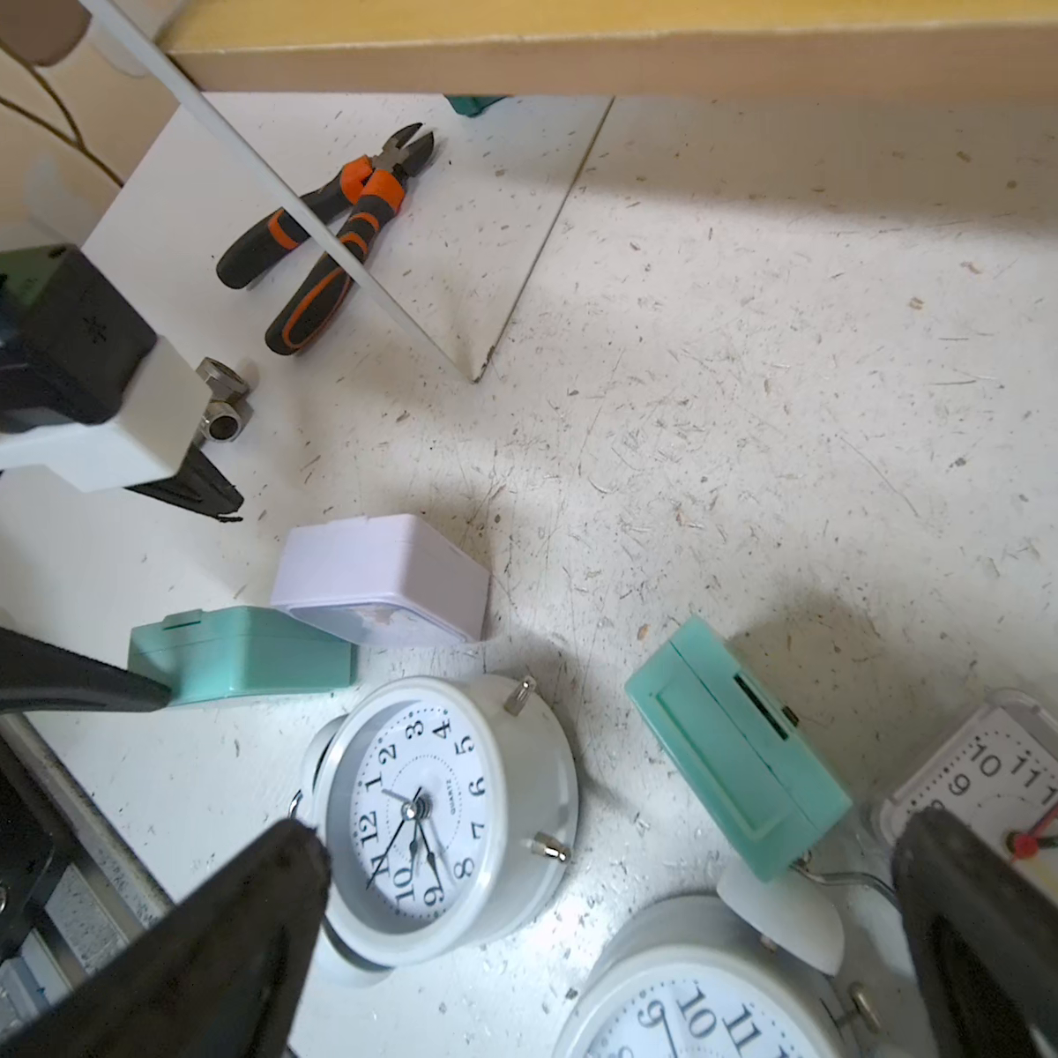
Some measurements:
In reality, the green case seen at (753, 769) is 3.3 cm wide.
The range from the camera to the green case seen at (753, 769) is 16.0 cm.
